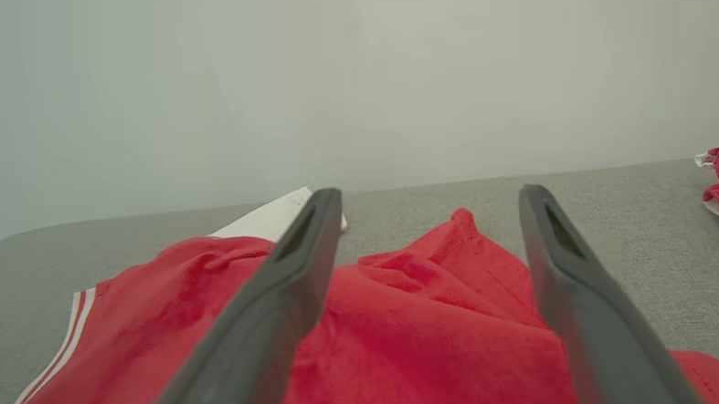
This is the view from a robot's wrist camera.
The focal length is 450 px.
Q1. the depth at the red cloth at pixel 427,363 (inches)? Leave out the unit.
A1. 9.1

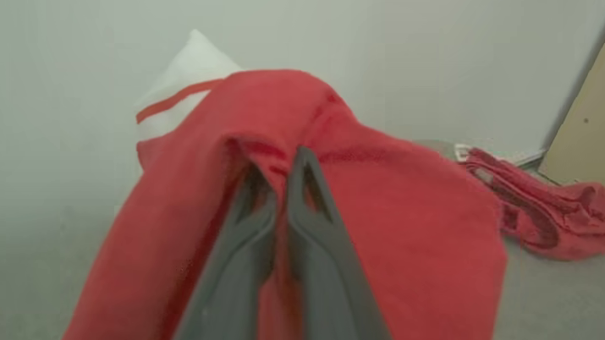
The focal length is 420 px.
Q2. the depth at the point at 12,35 (inches)? Leave out the unit.
A2. 12.7

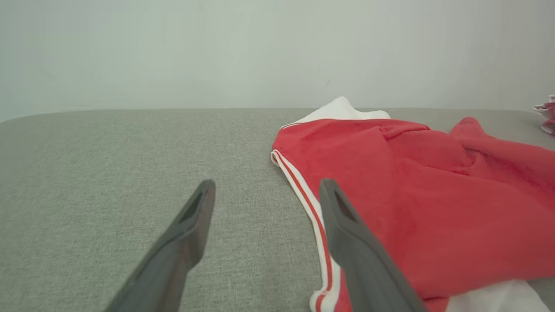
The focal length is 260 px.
Q3. the depth at the point at 284,162 (inches)? Leave out the unit.
A3. 9.6

